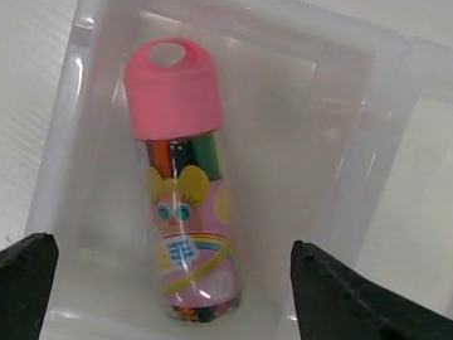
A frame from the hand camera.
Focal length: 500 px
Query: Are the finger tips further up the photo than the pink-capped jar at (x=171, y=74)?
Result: No.
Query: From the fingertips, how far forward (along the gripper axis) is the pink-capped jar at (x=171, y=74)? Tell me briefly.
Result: The approach depth from the fingertips to the pink-capped jar at (x=171, y=74) is about 3.8 inches.
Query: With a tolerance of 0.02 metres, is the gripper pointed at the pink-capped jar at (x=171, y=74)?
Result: Yes
